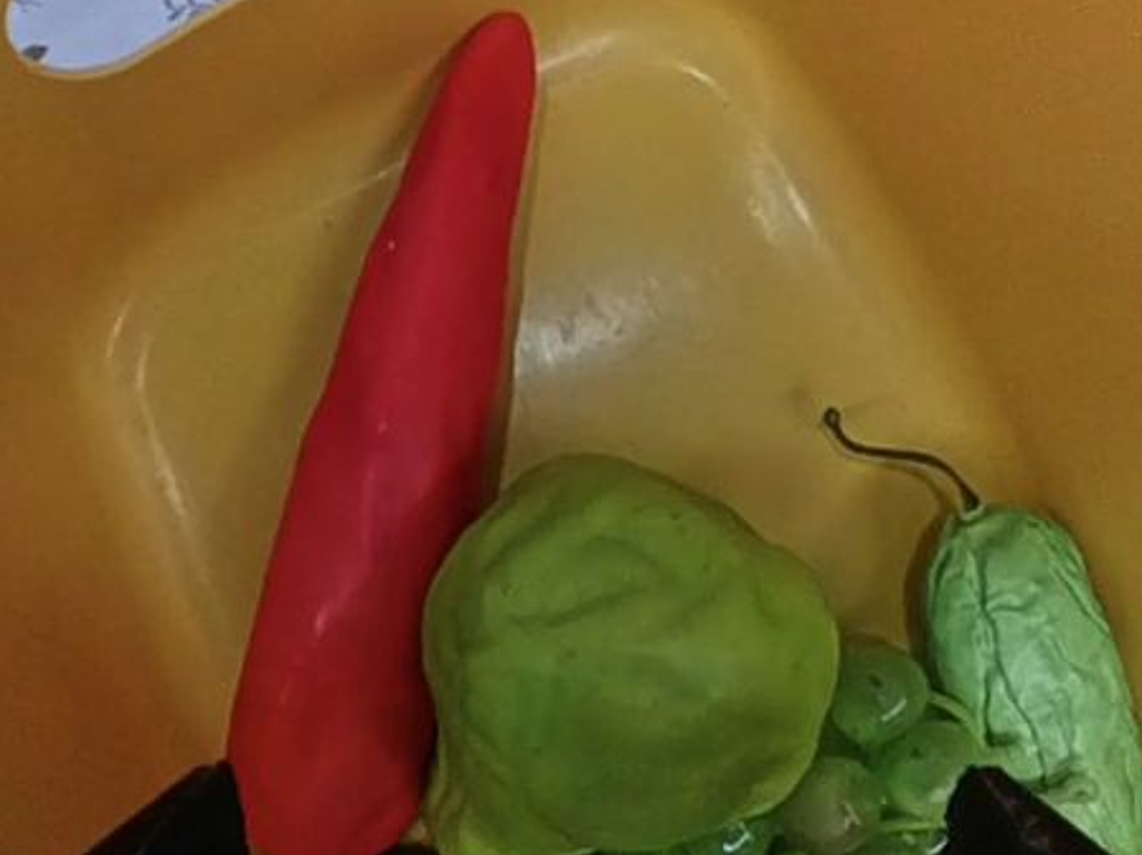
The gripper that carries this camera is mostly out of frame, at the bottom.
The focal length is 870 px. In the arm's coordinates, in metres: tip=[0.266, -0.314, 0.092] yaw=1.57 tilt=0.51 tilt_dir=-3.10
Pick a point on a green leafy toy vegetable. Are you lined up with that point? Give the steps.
Green leafy toy vegetable: at (628, 653)
Going straight down, the gripper lands at: (600, 772)
Gap right in the image ≈ 0.004 m
Gap up in the image ≈ 0.018 m
Image right, in the arm's axes = (cos(yaw), sin(yaw)) = (cos(1.57), sin(1.57)) = (0.001, 1.000)
Image up, in the arm's axes = (-sin(yaw), cos(yaw)) = (-1.000, 0.001)
Move = gap right × image right + gap up × image up = 0.004 × (0.001, 1.000) + 0.018 × (-1.000, 0.001) = (-0.018, 0.004) m
New position = tip + move = (0.266, -0.314) + (-0.018, 0.004) = (0.248, -0.310) m
Length of the move = √((-0.018)² + 0.004²) = 0.018 m
Lined up (within 0.02 m)? 0.018 < 0.02, so yes
